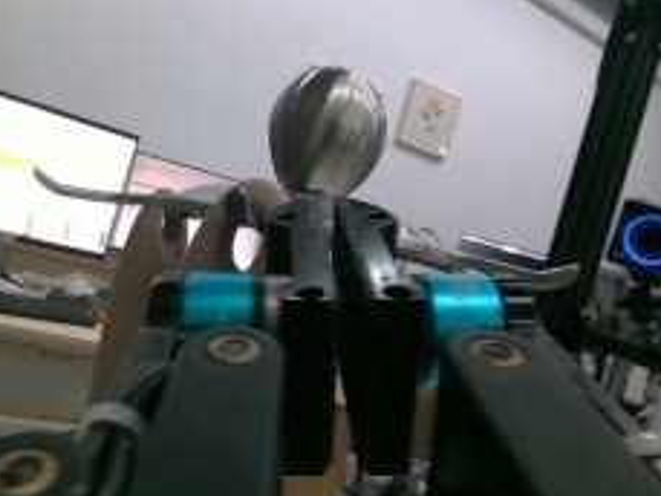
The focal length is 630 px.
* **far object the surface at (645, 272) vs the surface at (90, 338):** the surface at (90, 338)
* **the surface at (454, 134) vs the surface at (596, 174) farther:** the surface at (454, 134)
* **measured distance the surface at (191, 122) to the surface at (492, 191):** 192 cm
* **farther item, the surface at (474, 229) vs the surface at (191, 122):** the surface at (474, 229)
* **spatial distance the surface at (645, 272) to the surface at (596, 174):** 26 cm
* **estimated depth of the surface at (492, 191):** 393 cm
